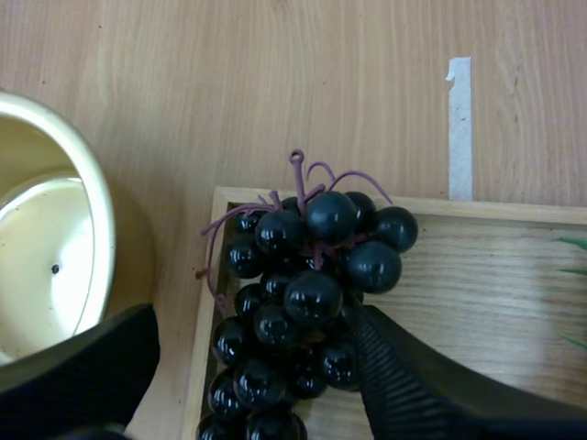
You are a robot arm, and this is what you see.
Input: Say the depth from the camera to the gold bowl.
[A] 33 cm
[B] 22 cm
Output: [B]
